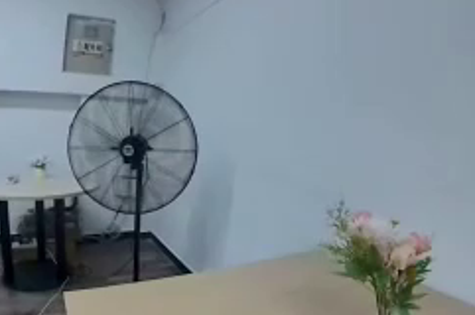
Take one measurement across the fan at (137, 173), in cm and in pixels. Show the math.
Real size ≈ 70.3 cm
Edges: (92, 200), (196, 139)
Size in the image = √((196 - 92)² + (200 - 139)²) = 121 px
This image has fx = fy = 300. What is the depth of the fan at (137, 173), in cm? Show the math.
Depth = focal length × real size / size in the image = 300 × 70.3 / 121 = 174.3 cm
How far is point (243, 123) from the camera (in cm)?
167.8
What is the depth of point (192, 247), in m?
2.23
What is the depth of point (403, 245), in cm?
39.5
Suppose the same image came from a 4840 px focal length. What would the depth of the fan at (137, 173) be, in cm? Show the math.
Depth = focal length × real size / size in the image = 4840 × 70.3 / 121 = 2812.0 cm
